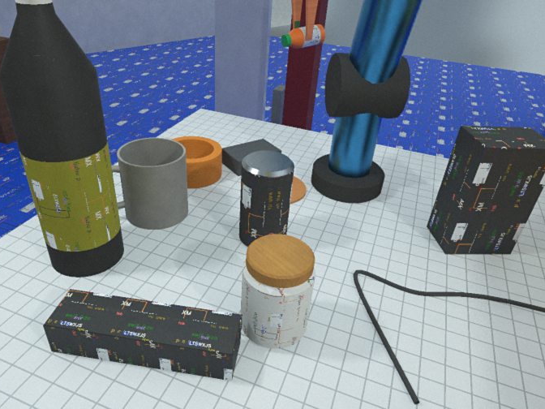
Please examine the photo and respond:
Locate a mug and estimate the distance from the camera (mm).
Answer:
(153, 185), 546 mm

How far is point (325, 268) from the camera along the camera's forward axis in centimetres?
54.4

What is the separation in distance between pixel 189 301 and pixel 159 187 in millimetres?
162

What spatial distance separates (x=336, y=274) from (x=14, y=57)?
0.419 m

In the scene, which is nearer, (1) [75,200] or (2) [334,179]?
(1) [75,200]

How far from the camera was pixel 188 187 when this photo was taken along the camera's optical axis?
0.682 m

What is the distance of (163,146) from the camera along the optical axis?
2.003 feet

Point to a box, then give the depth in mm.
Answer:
(490, 188), 532 mm

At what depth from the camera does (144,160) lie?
616mm

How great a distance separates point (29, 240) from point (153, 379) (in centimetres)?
28.5

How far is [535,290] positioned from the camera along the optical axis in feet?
1.771

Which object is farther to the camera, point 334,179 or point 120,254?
point 334,179

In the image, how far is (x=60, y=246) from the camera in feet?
1.544

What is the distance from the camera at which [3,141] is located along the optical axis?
7.114ft

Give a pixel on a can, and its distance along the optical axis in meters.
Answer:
(264, 195), 0.510 meters

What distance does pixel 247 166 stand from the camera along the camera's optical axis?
50.6 centimetres

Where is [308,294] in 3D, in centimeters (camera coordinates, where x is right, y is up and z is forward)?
(3.5, -8.7, 40.5)

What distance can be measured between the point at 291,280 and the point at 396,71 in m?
0.370

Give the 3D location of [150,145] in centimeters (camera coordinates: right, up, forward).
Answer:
(-17.9, 8.6, 60.8)

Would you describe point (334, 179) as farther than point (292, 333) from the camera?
Yes
